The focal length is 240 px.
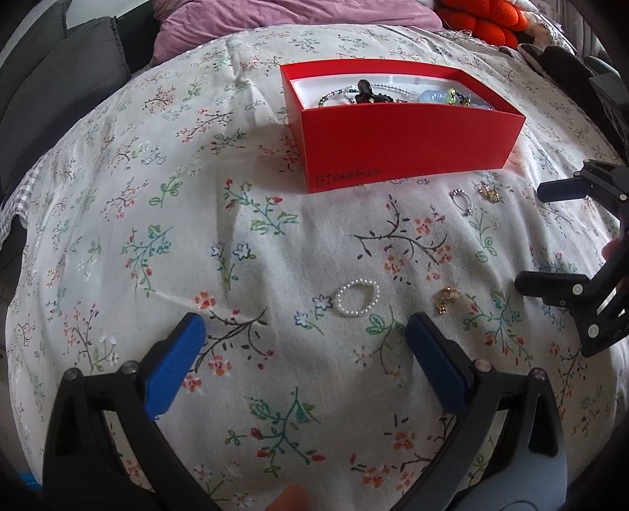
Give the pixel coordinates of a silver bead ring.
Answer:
(461, 199)

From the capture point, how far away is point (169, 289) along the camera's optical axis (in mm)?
116

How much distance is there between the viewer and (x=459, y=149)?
0.132m

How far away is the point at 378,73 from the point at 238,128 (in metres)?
0.132

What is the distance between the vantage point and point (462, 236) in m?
0.121

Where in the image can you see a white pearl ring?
(357,299)

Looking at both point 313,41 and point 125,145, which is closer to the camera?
point 125,145

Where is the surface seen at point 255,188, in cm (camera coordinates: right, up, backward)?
(-3.0, 3.7, -14.5)

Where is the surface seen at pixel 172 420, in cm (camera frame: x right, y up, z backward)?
(-6.2, -8.2, -8.0)

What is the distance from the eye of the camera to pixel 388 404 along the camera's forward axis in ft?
0.268

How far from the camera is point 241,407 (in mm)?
85

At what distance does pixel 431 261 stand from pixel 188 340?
0.123 m

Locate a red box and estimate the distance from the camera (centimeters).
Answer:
(400, 153), 13.1 centimeters

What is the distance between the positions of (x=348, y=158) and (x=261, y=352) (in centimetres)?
11.0

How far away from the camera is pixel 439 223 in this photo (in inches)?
4.95

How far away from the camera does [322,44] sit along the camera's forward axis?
0.880 feet

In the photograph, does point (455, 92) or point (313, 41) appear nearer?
point (455, 92)

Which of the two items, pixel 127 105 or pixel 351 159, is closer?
pixel 351 159

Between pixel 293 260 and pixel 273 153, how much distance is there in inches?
3.44

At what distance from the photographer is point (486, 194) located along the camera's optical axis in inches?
5.32
